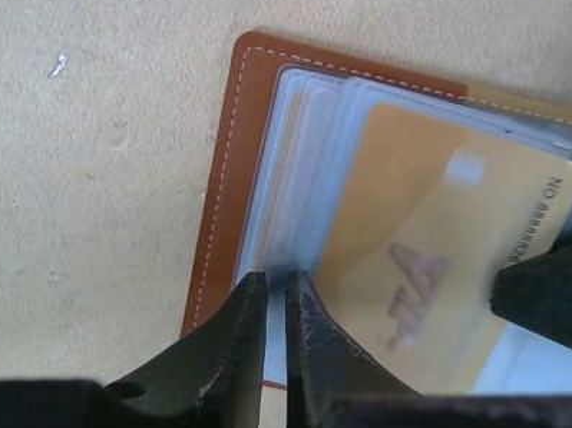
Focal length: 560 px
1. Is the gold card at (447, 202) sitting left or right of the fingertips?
right
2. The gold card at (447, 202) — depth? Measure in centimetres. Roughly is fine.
approximately 14 cm
